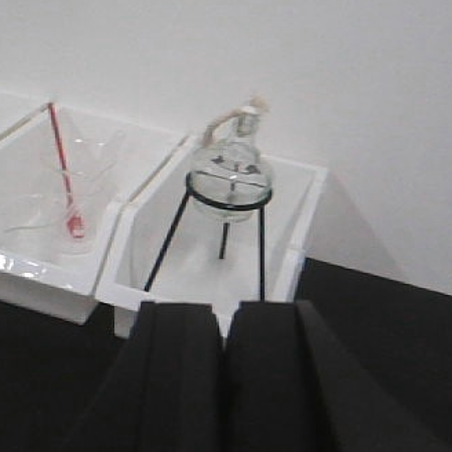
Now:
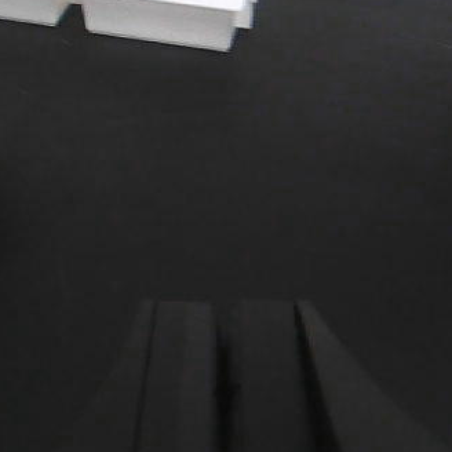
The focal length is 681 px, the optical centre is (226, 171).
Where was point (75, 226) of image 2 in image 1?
out of view
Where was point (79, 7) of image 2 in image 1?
[110, 310]
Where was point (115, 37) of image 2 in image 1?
hidden
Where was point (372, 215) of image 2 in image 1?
out of view
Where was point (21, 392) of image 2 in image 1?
out of view
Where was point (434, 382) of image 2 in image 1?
out of view
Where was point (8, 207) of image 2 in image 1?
out of view
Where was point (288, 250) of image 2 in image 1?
out of view
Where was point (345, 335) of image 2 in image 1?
out of view
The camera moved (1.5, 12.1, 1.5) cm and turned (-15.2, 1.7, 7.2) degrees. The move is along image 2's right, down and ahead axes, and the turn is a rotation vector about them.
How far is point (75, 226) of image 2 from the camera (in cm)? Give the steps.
Same point in image 1: out of view, so can't triangulate
Depth ≈ 43.3 cm
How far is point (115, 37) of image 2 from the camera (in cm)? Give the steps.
Same point in image 1: hidden, so can't triangulate
Depth ≈ 60.8 cm
